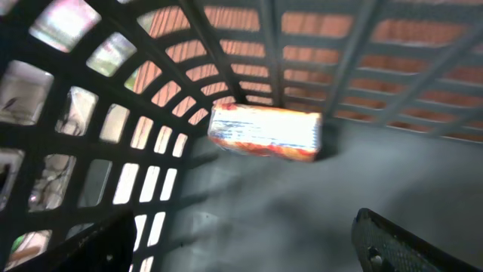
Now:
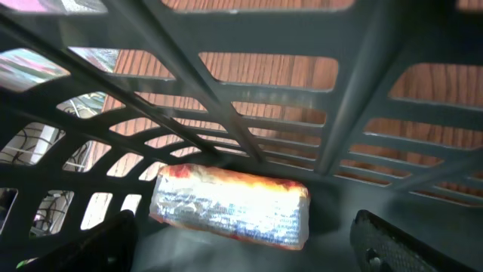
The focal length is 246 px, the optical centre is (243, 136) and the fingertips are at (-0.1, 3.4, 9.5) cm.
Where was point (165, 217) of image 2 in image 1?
[220, 137]
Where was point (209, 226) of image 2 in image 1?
[253, 140]
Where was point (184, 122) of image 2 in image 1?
[237, 68]
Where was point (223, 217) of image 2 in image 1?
[263, 134]
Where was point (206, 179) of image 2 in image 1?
[249, 110]
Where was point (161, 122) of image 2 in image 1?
[221, 69]
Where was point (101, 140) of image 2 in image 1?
[178, 82]
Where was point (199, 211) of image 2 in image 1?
[246, 131]
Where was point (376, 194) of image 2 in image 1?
[364, 130]
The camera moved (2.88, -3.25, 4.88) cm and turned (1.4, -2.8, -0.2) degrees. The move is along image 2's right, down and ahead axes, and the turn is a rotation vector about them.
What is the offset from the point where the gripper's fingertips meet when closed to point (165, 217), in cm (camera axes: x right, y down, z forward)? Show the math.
Match in image 1: (220, 137)
Lens distortion: small
Without the rotation = (220, 137) rotated by (-1.4, 2.8, 0.2) degrees = (232, 143)
Shift in y = 143 - 217 = -74 px
Pixels from centre = 143 - 136 = 7 px
Depth = (focal length * move down - pixels from centre * move ahead) / shift = (246 * (-3.25) - 7 * 4.88) / (-74) = (-799.5 - 34.16) / (-74) = -833.66 / (-74) = 11.3 cm
Right of the camera = (x - centre x) * depth / focal length = (165 - 243) * 11.3 / 246 = -3.6 cm
Down from the camera = (y - centre y) * depth / focal length = (217 - 136) * 11.3 / 246 = 3.7 cm
Offset = (right, down, depth) - fingertips = (-3.6, 3.7, 11.3) - (-0.1, 3.4, 9.5) = (-3.5, 0.3, 1.8) cm
Between the fingers? maybe
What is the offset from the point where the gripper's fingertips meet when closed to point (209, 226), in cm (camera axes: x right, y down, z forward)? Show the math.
Match in image 1: (253, 140)
Lens distortion: small
Without the rotation = (253, 140) rotated by (-1.4, 2.8, 0.2) degrees = (265, 146)
Shift in y = 146 - 226 = -80 px
Pixels from centre = 146 - 136 = 10 px
Depth = (focal length * move down - pixels from centre * move ahead) / shift = (246 * (-3.25) - 10 * 4.88) / (-80) = (-799.5 - 48.8) / (-80) = -848.3 / (-80) = 10.6 cm
Right of the camera = (x - centre x) * depth / focal length = (209 - 243) * 10.6 / 246 = -1.5 cm
Down from the camera = (y - centre y) * depth / focal length = (226 - 136) * 10.6 / 246 = 3.9 cm
Offset = (right, down, depth) - fingertips = (-1.5, 3.9, 10.6) - (-0.1, 3.4, 9.5) = (-1.4, 0.5, 1.1) cm
Between the fingers? maybe
